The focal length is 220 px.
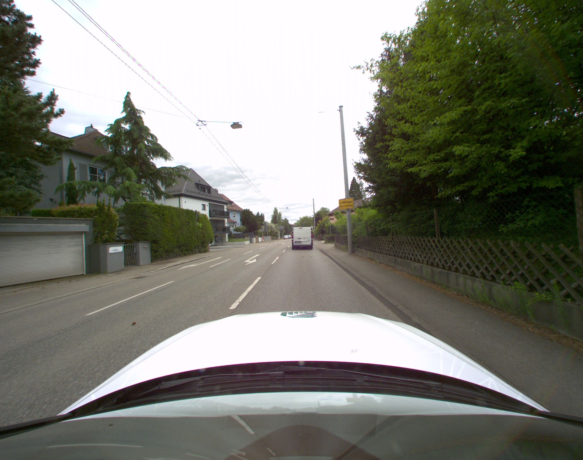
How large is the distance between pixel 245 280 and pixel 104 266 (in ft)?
26.8

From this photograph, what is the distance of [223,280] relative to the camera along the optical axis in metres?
6.91

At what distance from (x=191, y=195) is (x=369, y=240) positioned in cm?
2861

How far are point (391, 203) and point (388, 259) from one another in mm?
2819

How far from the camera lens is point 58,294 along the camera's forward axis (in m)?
6.75

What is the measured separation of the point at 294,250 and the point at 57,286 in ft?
41.8

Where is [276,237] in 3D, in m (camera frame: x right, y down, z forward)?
(-6.42, 2.80, 72.25)

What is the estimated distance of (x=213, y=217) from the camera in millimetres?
34972

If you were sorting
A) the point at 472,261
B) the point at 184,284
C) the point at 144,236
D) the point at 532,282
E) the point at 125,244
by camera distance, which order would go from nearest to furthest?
the point at 532,282 < the point at 472,261 < the point at 184,284 < the point at 125,244 < the point at 144,236

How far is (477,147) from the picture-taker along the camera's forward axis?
3306 millimetres

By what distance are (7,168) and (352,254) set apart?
21070 mm

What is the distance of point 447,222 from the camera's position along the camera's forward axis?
5.73 m

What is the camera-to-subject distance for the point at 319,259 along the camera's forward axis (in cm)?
1162

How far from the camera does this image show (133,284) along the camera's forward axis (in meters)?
7.85

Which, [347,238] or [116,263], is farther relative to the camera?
[347,238]

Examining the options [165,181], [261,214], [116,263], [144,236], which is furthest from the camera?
[261,214]

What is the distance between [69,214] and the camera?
1141cm

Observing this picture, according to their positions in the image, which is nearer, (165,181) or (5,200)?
(5,200)

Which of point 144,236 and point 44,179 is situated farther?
point 44,179

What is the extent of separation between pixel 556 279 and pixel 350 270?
16.8 feet

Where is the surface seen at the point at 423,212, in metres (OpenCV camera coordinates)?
(3.71, -0.46, 6.34)

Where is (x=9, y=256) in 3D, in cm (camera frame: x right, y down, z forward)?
(-1074, 102, 819)

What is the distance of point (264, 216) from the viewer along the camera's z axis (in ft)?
254
